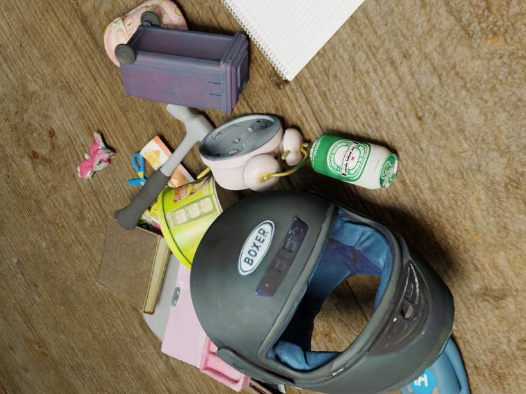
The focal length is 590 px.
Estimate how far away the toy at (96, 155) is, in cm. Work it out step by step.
Edges: (100, 133), (79, 177)
True size parallel to the image plane ≈ 9.6 cm
Size in pixels = sqrt((100 - 79)^2 + (177 - 133)^2) = 49 px
Distance from the camera = focal length * true size / size in pixels = 590 * 9.6 / 49 = 115.6 cm
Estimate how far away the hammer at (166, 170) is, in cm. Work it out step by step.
Edges: (202, 114), (118, 221)
True size parallel to the image plane ≈ 23.1 cm
Size in pixels = sqrt((202 - 118)^2 + (221 - 114)^2) = 136 px
Distance from the camera = focal length * true size / size in pixels = 590 * 23.1 / 136 = 100.2 cm
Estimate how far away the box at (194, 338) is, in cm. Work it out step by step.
Edges: (179, 266), (247, 387)
True size parallel to the image plane ≈ 23.6 cm
Size in pixels = sqrt((247 - 179)^2 + (387 - 266)^2) = 139 px
Distance from the camera = focal length * true size / size in pixels = 590 * 23.6 / 139 = 100.2 cm
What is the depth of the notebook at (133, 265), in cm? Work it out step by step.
Edges: (142, 227), (123, 299)
True size parallel to the image plane ≈ 14.3 cm
Size in pixels = sqrt((142 - 123)^2 + (299 - 227)^2) = 74 px
Distance from the camera = focal length * true size / size in pixels = 590 * 14.3 / 74 = 114.0 cm
